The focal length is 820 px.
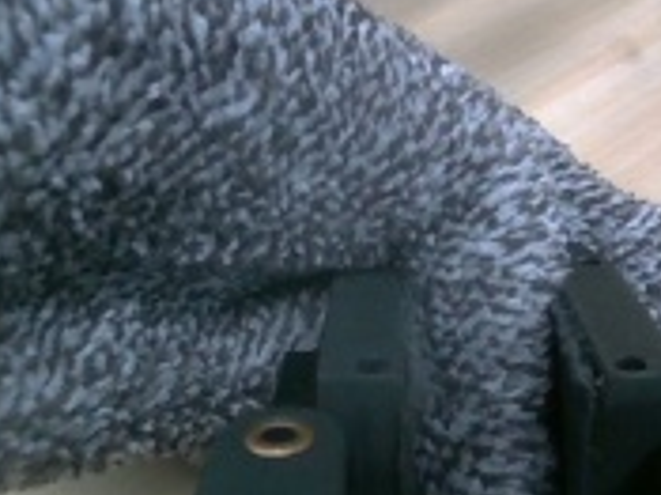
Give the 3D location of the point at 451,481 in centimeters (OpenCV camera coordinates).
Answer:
(1.2, 2.3, 8.0)

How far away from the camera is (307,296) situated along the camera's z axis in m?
0.089

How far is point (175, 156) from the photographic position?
7.4 centimetres

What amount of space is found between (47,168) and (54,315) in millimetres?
15

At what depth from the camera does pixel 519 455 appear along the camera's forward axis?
0.080 meters

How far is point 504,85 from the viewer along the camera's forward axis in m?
0.145

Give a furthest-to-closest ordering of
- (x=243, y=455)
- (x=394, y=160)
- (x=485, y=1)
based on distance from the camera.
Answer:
1. (x=485, y=1)
2. (x=394, y=160)
3. (x=243, y=455)

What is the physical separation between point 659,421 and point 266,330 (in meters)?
0.040

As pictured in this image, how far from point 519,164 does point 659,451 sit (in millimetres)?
38

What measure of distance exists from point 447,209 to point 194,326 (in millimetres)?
30

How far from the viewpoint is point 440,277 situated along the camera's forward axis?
89 millimetres

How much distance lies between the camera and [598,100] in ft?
0.486

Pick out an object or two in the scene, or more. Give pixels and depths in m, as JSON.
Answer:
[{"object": "grey cloth", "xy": [156, 183], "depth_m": 0.074}]

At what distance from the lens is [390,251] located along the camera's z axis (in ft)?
0.292

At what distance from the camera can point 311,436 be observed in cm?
6.7

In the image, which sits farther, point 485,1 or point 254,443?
point 485,1

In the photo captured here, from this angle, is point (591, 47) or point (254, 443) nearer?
point (254, 443)

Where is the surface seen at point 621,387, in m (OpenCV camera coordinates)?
(0.025, 0.012, 0.069)
